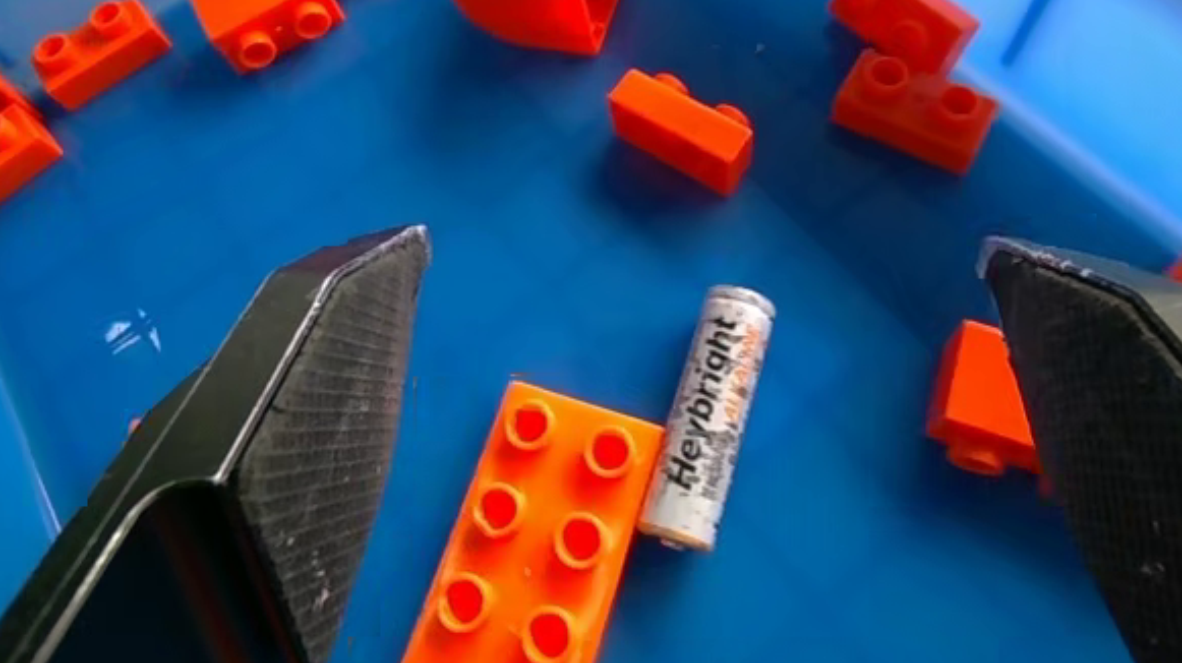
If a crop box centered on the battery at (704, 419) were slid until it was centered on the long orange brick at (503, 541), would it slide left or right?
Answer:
left
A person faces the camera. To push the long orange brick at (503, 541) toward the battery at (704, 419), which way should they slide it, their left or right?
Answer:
left
